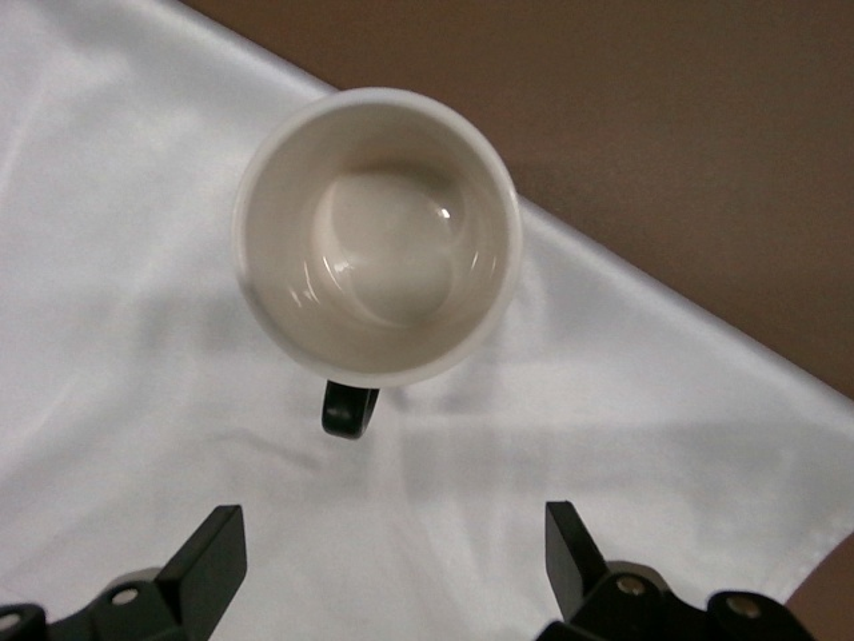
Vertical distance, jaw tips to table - 3.7 in
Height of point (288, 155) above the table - 1.1 in
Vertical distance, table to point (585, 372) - 0.0 in
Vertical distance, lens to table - 9.9 in
